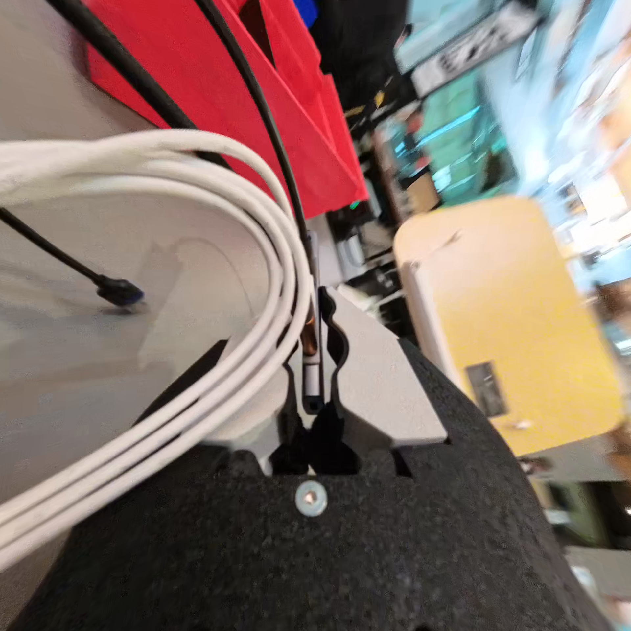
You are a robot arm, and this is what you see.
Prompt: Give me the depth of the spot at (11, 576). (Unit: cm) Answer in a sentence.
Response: It's about 9.5 cm away.

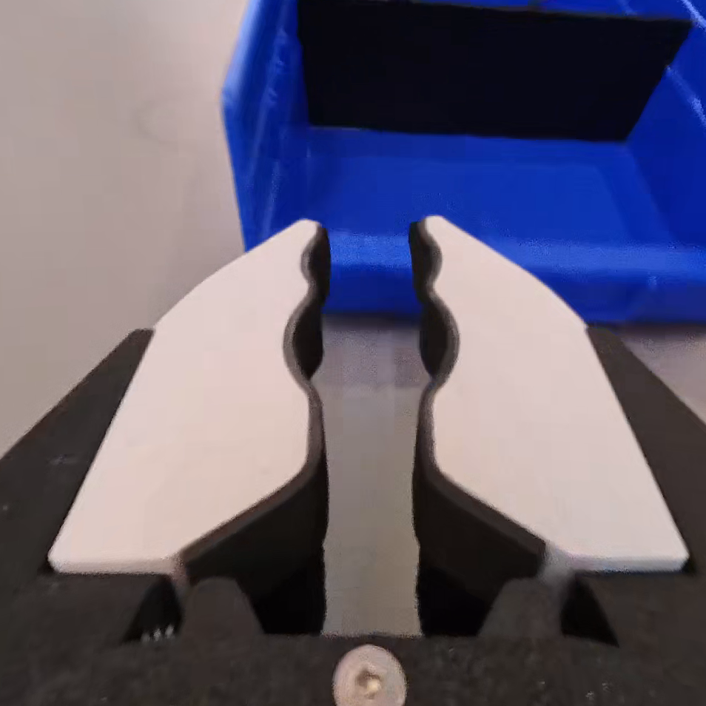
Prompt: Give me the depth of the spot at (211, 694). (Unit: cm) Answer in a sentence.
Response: It's about 5.4 cm away.

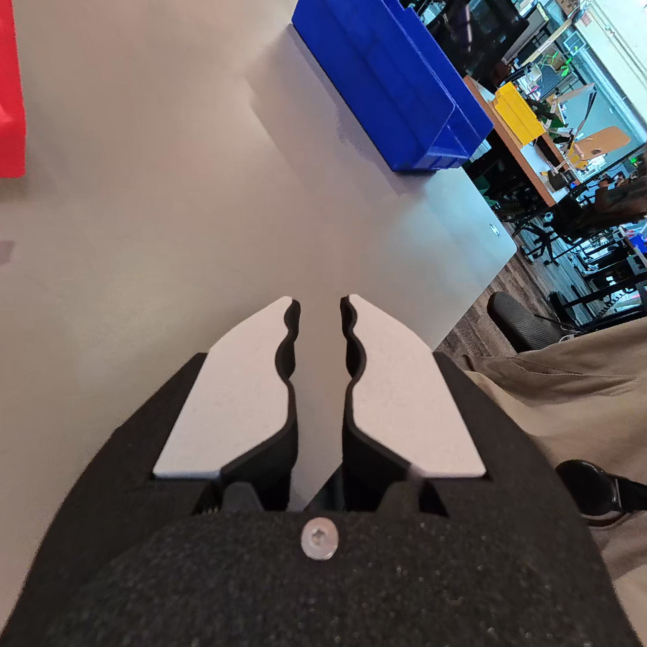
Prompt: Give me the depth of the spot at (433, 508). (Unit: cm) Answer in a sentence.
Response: It's about 6.1 cm away.

